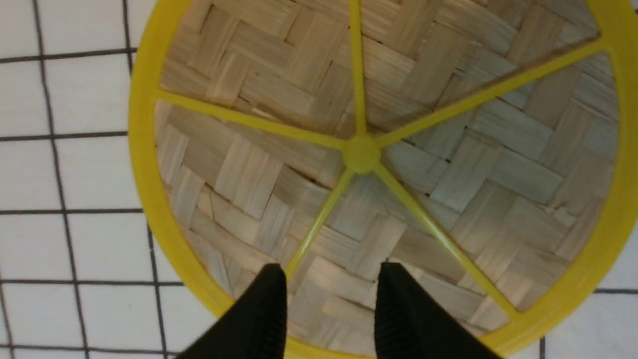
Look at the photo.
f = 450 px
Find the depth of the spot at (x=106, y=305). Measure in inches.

8.9 in

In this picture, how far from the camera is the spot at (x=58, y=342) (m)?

0.234 m

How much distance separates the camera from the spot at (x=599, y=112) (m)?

0.163 m

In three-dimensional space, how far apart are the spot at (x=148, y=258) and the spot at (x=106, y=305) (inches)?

1.4 in

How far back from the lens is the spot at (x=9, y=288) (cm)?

23.4 cm

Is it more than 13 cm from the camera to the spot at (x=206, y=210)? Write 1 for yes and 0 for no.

1

